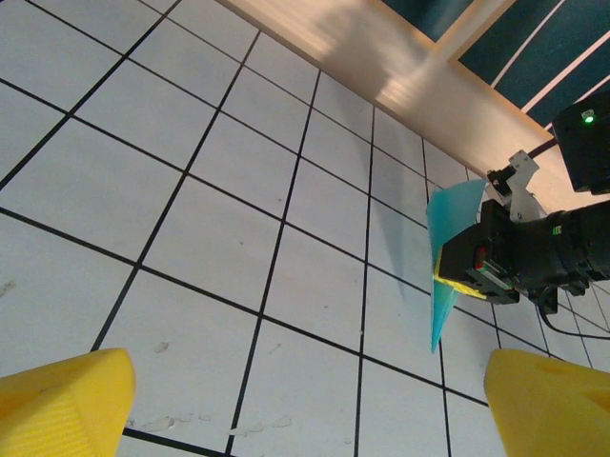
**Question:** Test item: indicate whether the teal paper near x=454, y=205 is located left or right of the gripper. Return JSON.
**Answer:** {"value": "right"}

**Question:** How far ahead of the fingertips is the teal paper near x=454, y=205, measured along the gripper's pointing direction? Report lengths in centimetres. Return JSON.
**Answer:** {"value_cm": 31.5}

